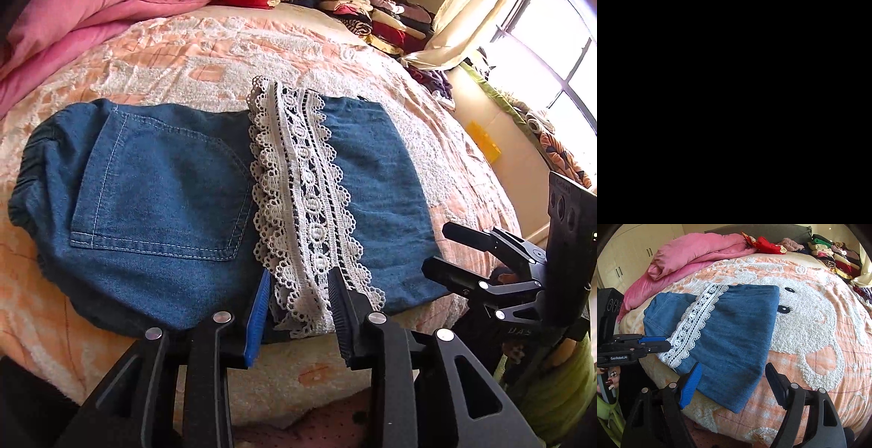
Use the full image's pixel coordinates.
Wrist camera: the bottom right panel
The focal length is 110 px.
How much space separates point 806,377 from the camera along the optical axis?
0.111m

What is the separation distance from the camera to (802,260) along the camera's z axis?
0.571 metres

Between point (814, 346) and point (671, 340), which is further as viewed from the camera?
point (671, 340)

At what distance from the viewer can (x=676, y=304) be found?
0.800 ft

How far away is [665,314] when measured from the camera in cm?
22.2

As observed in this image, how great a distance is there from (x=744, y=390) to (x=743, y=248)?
3.882 feet

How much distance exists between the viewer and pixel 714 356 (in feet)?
0.496

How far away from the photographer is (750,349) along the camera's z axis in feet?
0.470

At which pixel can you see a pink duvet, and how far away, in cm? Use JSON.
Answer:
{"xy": [693, 258], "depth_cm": 47.1}

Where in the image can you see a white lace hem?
(695, 320)

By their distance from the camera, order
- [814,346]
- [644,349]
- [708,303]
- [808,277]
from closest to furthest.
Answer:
1. [644,349]
2. [814,346]
3. [708,303]
4. [808,277]

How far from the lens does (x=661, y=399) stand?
58mm

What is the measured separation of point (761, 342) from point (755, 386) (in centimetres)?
6.0

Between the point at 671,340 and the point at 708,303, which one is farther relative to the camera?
the point at 708,303

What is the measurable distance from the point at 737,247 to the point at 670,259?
0.685 metres

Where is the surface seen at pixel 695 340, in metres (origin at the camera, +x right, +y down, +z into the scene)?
(-0.063, 0.005, 0.166)

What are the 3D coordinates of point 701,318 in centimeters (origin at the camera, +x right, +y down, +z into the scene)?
(-5.7, -3.4, 18.3)

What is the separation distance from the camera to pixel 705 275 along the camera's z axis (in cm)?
38.1

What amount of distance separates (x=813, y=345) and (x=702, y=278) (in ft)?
1.438
